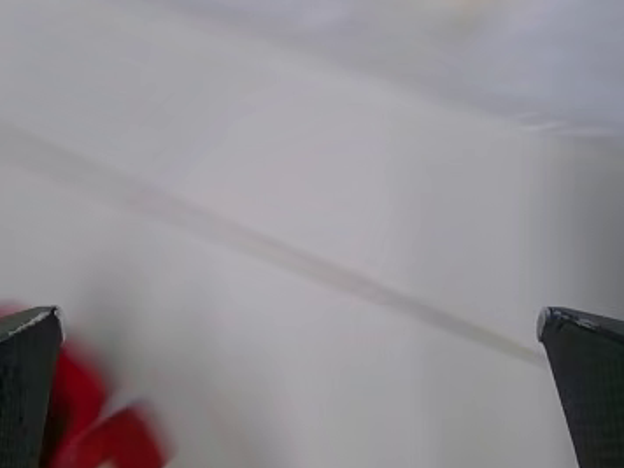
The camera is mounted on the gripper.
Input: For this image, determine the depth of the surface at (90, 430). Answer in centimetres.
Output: Approx. 17.0 centimetres.
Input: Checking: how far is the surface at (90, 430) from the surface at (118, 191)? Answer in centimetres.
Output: Approx. 13.1 centimetres.
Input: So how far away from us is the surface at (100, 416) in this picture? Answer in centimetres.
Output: Approx. 17.5 centimetres.
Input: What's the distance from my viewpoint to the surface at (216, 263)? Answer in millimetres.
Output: Approx. 271 millimetres.
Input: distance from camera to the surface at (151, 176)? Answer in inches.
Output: Approx. 11.3 inches.
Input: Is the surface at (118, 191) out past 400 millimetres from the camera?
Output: Nope.
